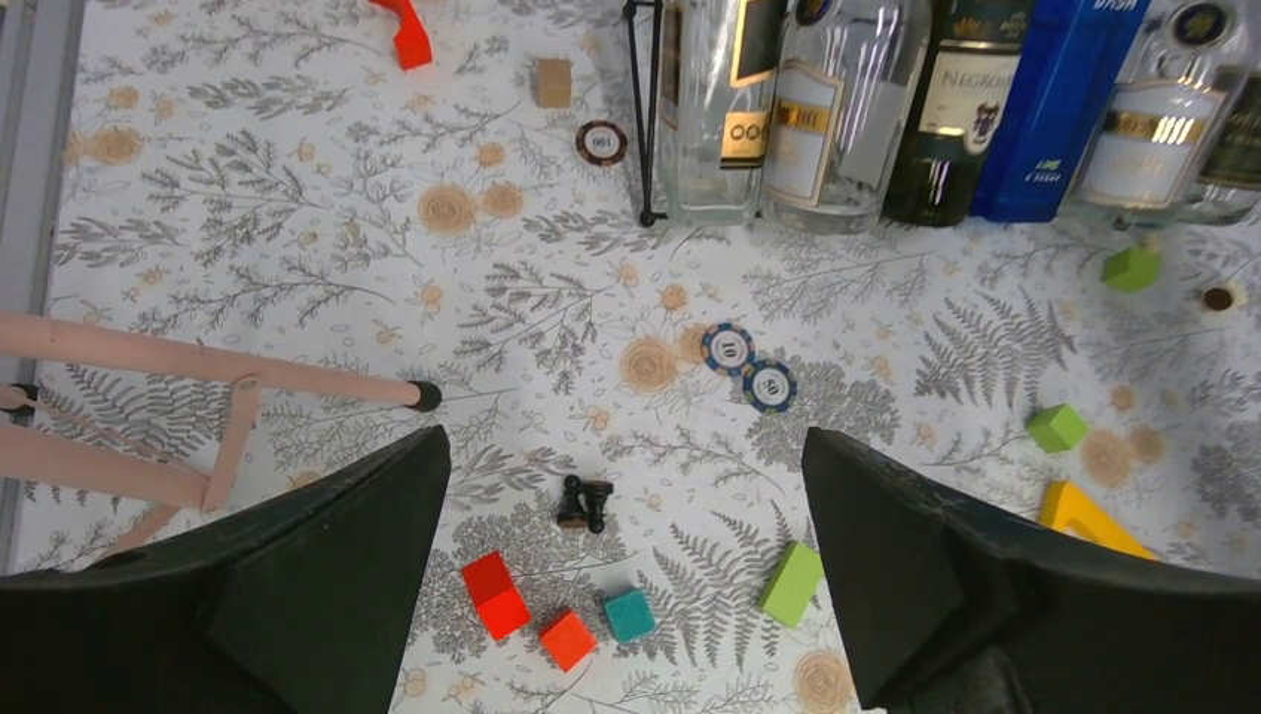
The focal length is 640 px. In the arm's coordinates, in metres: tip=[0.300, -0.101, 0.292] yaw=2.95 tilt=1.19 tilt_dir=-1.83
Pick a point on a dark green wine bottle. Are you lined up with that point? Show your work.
Dark green wine bottle: at (925, 156)
Going straight down, the gripper lands at: (552, 525)
Gap right in the image ≈ 0.244 m
Gap up in the image ≈ 0.248 m
Image right, in the arm's axes = (cos(yaw), sin(yaw)) = (cos(2.95), sin(2.95)) = (-0.982, 0.190)
Image up, in the arm's axes = (-sin(yaw), cos(yaw)) = (-0.190, -0.982)
Move = gap right · image right + gap up · image up = 0.244 · (-0.982, 0.190) + 0.248 · (-0.190, -0.982) = (-0.287, -0.197) m
Goal = tip + move = (0.300, -0.101) + (-0.287, -0.197) = (0.013, -0.298) m
Distance to move = √((-0.287)² + (-0.197)²) = 0.348 m
Lined up (within 0.02 m)? 0.348 ≥ 0.02, so no
